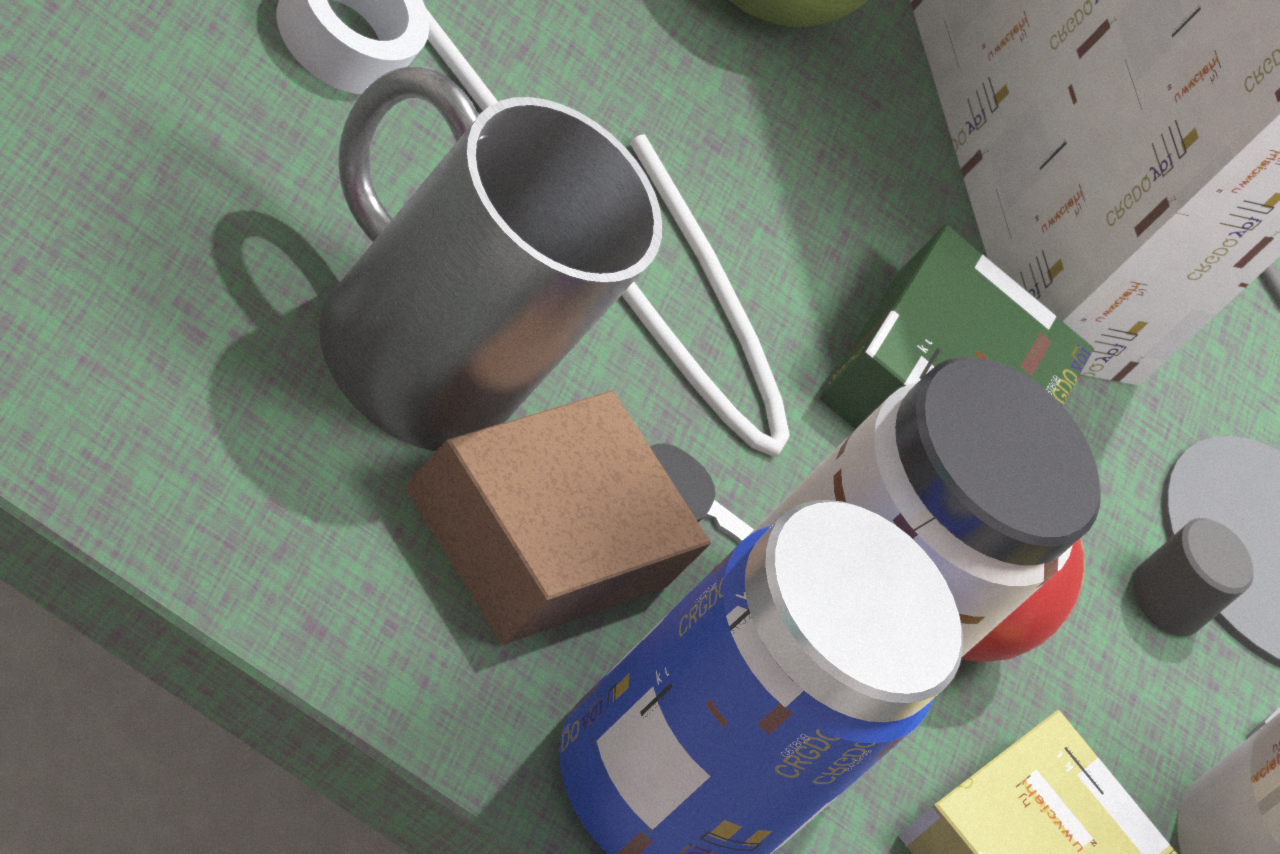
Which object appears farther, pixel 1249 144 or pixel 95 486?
pixel 1249 144

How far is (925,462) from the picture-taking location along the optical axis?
1.252m

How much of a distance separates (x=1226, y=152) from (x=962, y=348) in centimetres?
11.1

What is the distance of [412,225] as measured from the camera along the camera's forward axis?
1.285m

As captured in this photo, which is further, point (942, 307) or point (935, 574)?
point (942, 307)

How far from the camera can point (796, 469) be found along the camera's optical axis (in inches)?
55.52

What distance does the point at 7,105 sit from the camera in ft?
4.294

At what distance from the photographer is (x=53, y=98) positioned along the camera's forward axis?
1.321 metres

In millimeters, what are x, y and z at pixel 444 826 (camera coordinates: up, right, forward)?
(-119, -58, 1252)

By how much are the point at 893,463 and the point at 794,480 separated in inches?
5.71

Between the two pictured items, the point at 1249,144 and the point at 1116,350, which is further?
the point at 1116,350

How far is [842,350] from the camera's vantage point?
4.782 feet

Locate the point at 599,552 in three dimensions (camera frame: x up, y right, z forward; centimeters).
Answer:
(-3.9, -1.2, 129.6)

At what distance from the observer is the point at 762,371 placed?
4.660ft

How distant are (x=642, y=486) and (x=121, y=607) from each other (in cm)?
18.1

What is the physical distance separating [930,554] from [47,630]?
832 millimetres

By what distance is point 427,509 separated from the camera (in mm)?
1302
